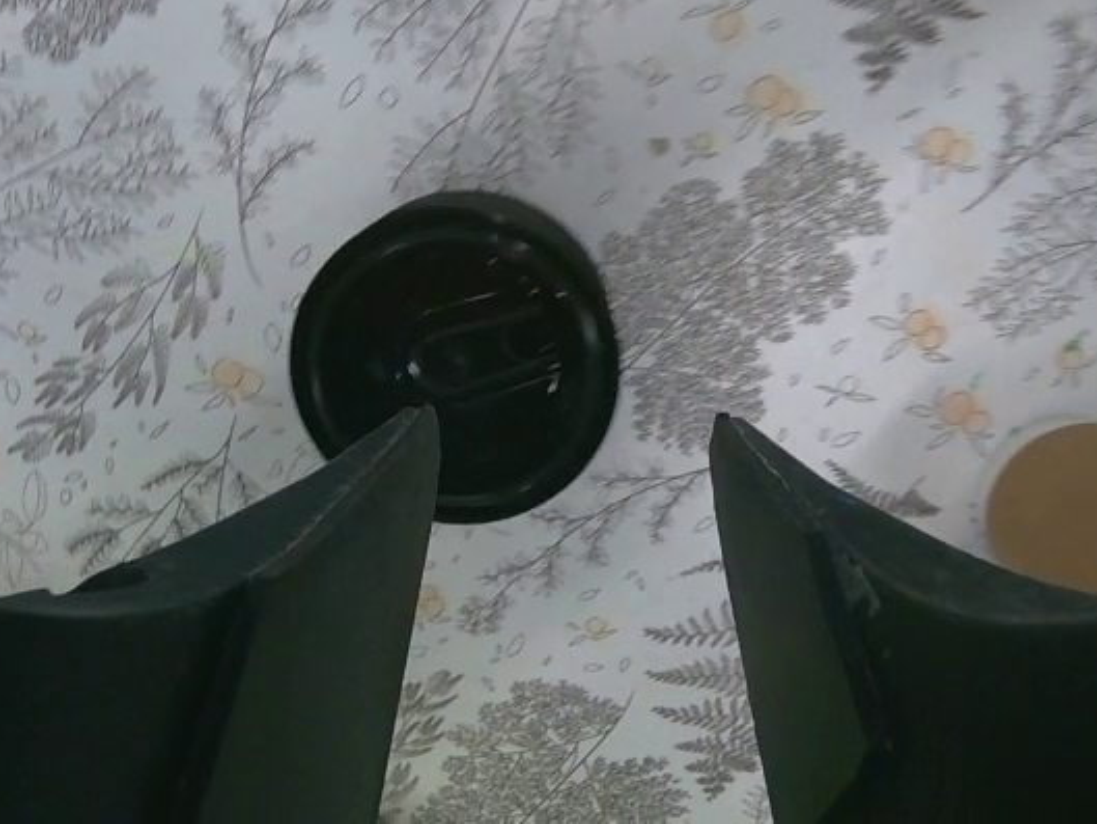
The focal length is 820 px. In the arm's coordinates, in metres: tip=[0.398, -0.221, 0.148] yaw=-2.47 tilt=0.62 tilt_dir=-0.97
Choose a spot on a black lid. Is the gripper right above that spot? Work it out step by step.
Black lid: pixel (461, 306)
Where the gripper would land: (564, 330)
Error right in the image: about -0.029 m
Error up in the image: about 0.004 m
Image right, in the arm's axes = (cos(yaw), sin(yaw)) = (cos(-2.47), sin(-2.47)) = (-0.783, -0.622)
Image up, in the arm's axes = (-sin(yaw), cos(yaw)) = (0.622, -0.783)
Move = error right * image right + error up * image up = -0.029 * (-0.783, -0.622) + 0.004 * (0.622, -0.783) = (0.025, 0.015) m
New position = tip + move = (0.398, -0.221) + (0.025, 0.015) = (0.423, -0.206) m
Length of the move = sqrt(0.025^2 + 0.015^2) = 0.029 m
Lined up (within 0.02 m)? 0.029 >= 0.02, so no
